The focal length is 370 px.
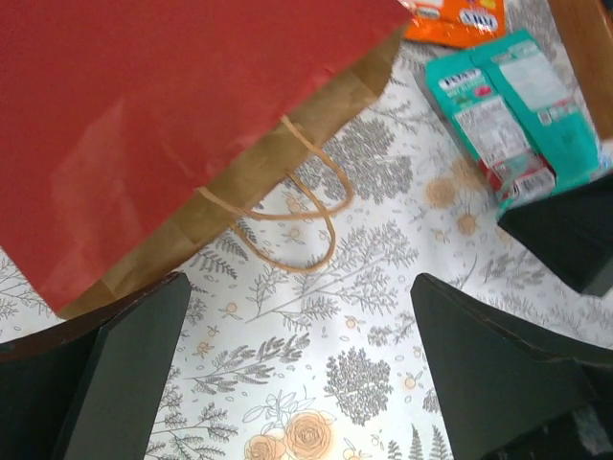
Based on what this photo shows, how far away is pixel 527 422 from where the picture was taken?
0.075 metres

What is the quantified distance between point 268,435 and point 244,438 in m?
0.020

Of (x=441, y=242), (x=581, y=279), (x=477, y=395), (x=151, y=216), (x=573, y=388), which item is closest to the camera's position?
(x=573, y=388)

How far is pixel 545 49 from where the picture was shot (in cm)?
39.5

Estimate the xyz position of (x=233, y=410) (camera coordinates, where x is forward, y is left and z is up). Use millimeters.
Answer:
(316, 65, -150)

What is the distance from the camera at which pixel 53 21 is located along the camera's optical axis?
0.803ft

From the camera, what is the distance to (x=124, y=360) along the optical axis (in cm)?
9.9

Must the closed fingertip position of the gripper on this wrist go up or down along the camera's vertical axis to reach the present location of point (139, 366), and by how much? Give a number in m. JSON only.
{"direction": "down", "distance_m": 0.020}

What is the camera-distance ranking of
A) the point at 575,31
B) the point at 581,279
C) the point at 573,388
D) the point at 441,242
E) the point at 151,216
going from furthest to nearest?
the point at 575,31 → the point at 441,242 → the point at 151,216 → the point at 581,279 → the point at 573,388

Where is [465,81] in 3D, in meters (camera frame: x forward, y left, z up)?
(0.364, -0.154, 0.151)

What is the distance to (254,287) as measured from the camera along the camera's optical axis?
1.106 feet

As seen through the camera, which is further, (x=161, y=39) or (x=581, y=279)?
(x=161, y=39)

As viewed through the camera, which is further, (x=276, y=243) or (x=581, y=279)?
(x=276, y=243)

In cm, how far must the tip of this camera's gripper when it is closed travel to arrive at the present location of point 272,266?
19.5

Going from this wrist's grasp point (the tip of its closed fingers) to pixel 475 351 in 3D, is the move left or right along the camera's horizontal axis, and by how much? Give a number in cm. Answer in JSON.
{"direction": "right", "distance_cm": 4.8}

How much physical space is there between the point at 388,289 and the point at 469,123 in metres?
0.176

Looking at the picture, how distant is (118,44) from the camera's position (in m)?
0.241

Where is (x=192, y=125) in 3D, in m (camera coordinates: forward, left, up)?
(0.235, 0.074, 0.070)

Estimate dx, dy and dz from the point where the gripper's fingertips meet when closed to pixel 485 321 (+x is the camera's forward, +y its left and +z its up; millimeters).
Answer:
(-54, -49, -4)

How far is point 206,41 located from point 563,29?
0.382 metres

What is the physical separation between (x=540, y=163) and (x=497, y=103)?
0.071 meters

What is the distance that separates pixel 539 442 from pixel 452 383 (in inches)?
1.60

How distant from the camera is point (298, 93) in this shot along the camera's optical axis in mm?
243

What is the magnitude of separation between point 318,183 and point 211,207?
0.104 metres

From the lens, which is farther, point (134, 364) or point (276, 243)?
point (276, 243)

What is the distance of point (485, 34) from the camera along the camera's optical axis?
1.255 ft

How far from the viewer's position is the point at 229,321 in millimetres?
331
